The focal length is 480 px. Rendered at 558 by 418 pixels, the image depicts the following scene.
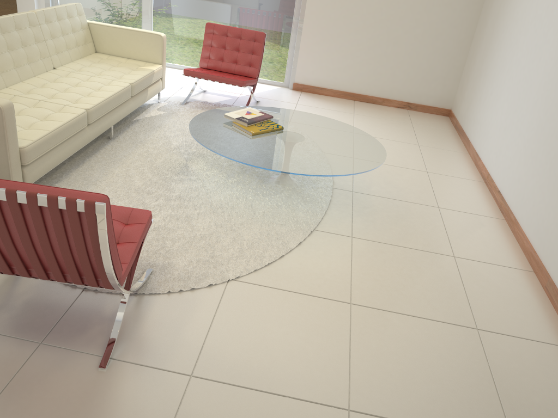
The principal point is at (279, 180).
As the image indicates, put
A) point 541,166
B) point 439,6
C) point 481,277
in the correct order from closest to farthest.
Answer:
1. point 481,277
2. point 541,166
3. point 439,6

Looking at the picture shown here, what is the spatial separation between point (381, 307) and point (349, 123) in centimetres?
310

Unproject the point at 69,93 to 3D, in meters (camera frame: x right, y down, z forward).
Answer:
(-1.67, -0.70, 3.84)

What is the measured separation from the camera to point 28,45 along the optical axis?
13.2ft

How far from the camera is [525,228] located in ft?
11.5

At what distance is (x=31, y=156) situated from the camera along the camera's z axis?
2983 millimetres

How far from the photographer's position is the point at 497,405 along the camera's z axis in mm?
2195

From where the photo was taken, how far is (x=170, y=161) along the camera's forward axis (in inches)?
156

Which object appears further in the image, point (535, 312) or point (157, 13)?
point (157, 13)

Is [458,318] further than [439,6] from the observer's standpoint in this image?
No

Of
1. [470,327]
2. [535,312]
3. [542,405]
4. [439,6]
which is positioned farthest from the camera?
[439,6]

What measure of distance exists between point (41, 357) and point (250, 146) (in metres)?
1.89

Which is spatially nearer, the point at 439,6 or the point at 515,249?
the point at 515,249

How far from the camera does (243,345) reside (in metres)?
2.31

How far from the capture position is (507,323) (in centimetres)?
272

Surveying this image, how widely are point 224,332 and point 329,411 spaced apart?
2.06ft

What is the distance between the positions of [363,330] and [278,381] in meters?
0.59

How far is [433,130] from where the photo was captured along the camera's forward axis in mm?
5657

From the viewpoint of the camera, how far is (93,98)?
12.5 feet

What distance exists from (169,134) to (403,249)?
7.89 ft

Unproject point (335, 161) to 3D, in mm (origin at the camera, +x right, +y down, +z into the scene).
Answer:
(403, -132, 3417)

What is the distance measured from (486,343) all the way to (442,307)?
11.9 inches

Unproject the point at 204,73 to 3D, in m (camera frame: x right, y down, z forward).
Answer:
(-0.78, -1.12, 5.05)
